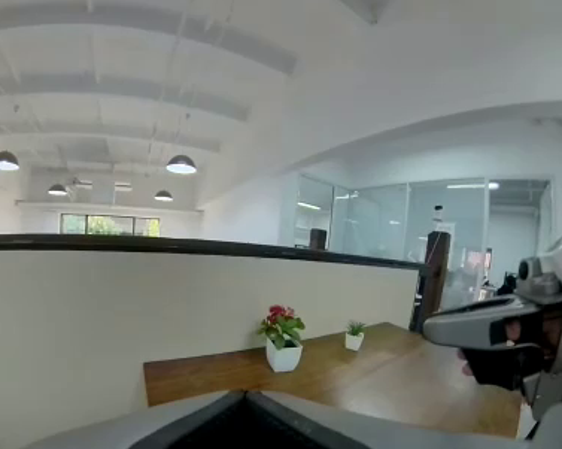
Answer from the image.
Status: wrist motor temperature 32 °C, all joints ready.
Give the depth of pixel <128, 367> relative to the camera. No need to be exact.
Around 0.4m
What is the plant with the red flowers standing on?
It is standing on a brown wooden surface.
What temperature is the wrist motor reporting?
The wrist motor is reporting 32 °C.
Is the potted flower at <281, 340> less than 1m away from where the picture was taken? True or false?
True
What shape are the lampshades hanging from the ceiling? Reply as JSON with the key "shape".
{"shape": "dome"}
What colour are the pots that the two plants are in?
White
